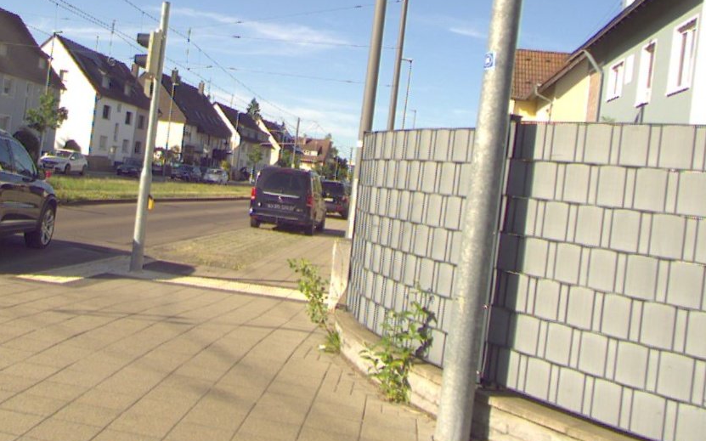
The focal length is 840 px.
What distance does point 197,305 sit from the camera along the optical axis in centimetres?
892

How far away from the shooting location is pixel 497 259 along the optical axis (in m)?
4.90

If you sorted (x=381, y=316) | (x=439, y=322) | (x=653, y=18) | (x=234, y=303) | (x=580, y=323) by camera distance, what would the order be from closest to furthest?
(x=580, y=323), (x=439, y=322), (x=381, y=316), (x=234, y=303), (x=653, y=18)

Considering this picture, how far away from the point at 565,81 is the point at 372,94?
1924 centimetres

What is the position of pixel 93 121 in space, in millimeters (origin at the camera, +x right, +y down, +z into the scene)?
(-23918, -8718, 74461)

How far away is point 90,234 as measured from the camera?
15.8 metres

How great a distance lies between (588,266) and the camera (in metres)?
4.51

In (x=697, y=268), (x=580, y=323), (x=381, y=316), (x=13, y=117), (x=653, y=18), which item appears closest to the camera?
(x=697, y=268)

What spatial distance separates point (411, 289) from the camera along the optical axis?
5.71 metres

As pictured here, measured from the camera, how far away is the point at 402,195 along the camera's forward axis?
19.6ft

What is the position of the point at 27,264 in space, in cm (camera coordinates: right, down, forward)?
(-430, 59, 1064)

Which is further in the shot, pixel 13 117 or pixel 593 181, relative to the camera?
pixel 13 117

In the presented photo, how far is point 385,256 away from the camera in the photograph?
618cm

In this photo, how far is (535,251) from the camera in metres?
4.77

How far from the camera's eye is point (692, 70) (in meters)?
19.7

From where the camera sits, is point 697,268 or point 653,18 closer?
point 697,268

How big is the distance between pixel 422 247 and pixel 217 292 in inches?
208

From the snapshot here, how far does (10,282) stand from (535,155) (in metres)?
6.07

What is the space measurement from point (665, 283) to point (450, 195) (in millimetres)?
1462

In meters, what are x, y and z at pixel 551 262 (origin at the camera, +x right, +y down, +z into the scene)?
(1.01, 0.20, 4.71)

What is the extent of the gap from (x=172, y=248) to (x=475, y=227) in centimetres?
1197

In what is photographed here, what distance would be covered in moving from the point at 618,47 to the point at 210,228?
12964mm

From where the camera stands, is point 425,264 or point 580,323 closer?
point 580,323
